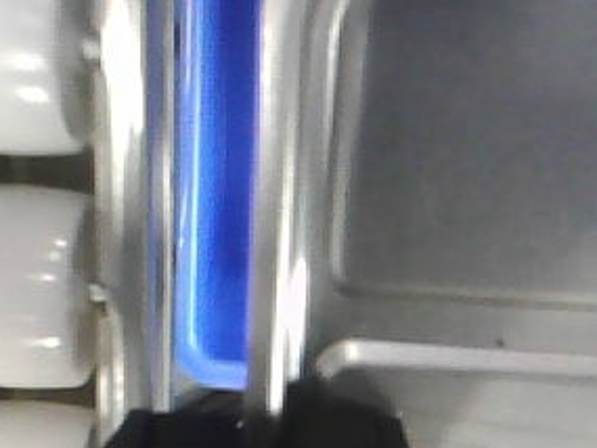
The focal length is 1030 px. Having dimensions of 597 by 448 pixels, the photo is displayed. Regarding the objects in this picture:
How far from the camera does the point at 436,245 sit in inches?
4.65

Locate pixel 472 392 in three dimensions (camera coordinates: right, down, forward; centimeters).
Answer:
(2.1, 2.1, 12.9)

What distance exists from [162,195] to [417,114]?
0.065m

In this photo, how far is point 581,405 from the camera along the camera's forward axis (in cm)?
13.2

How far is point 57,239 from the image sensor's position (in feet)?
0.501

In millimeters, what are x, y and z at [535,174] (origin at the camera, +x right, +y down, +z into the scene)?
(26, -5, 116)

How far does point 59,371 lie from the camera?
0.510 ft

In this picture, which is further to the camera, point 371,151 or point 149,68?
point 149,68

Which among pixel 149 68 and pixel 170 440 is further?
pixel 149 68

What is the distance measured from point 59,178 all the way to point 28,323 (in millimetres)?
25

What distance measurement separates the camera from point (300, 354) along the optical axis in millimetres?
117

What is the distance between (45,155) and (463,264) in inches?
2.98

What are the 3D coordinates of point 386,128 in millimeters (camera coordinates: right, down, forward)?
(9, -10, 113)

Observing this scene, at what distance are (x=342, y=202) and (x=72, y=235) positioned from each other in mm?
55

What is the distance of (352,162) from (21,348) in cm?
6.5

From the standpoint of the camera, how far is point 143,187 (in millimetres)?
158

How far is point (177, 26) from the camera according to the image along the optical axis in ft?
0.563

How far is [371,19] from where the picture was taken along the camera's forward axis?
4.28 inches

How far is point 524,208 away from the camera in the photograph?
0.385 ft

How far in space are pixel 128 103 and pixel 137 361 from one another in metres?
0.041
